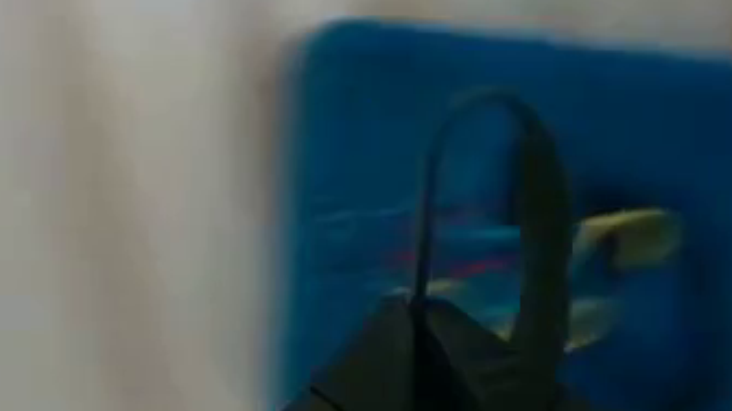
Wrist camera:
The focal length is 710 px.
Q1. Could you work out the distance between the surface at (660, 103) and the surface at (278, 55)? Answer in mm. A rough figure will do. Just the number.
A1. 174

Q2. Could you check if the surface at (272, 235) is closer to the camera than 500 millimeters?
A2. yes

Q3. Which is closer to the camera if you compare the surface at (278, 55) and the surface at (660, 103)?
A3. surface at (278, 55)

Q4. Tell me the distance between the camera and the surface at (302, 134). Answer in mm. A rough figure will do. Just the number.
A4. 286

